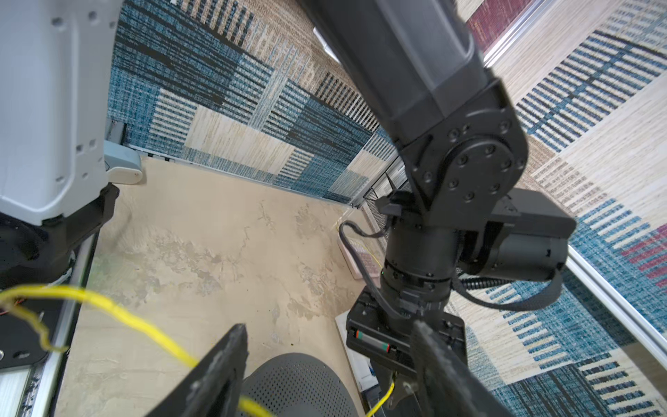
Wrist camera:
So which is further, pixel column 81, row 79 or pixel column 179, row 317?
Between pixel column 81, row 79 and pixel column 179, row 317, the greater distance from the camera belongs to pixel column 179, row 317.
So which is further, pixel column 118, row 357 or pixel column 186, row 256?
Between pixel column 118, row 357 and pixel column 186, row 256, the greater distance from the camera belongs to pixel column 186, row 256.
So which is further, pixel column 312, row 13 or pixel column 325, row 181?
Between pixel column 312, row 13 and pixel column 325, row 181, the greater distance from the camera belongs to pixel column 325, row 181.
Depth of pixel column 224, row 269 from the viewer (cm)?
In camera coordinates, pixel column 224, row 269 has a depth of 42.0 cm.
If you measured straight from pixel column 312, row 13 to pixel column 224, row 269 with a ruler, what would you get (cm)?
The straight-line distance between pixel column 312, row 13 and pixel column 224, row 269 is 40.8 cm.
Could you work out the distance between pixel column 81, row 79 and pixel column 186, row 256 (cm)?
The actual distance between pixel column 81, row 79 and pixel column 186, row 256 is close to 31.1 cm.
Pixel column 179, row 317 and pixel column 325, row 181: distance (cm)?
Between pixel column 179, row 317 and pixel column 325, row 181, the distance is 57.8 cm.
